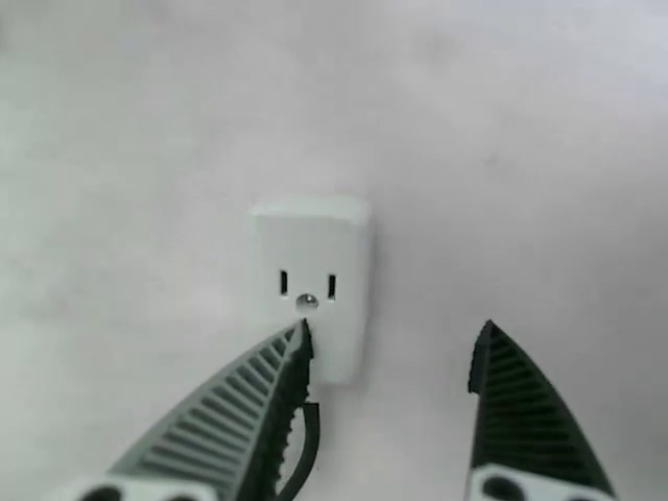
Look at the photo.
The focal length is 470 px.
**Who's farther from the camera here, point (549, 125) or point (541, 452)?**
point (549, 125)

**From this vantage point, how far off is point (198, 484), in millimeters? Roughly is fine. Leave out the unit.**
76

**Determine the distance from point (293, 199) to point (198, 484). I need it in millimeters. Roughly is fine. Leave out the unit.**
77

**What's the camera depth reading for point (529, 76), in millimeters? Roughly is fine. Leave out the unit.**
119

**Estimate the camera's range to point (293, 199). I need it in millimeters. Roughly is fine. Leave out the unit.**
132

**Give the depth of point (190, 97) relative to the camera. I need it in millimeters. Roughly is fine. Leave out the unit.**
126

